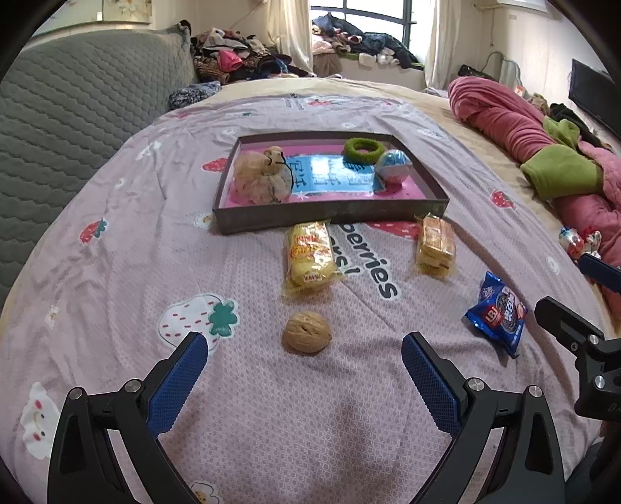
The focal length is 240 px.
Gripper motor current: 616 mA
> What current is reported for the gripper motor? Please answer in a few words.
616 mA
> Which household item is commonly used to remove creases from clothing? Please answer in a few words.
A clothes iron
> Depth of point (288, 284) from the viewer?
22.2 cm
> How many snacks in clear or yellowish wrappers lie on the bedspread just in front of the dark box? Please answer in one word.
Two
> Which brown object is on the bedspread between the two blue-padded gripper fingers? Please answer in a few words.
A walnut
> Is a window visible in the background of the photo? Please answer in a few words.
Yes, it is.
> Need depth of the walnut near (307, 332) from the camera.
17.2 cm
> How far off is the walnut near (307, 332) from point (357, 113)?
61.4 cm
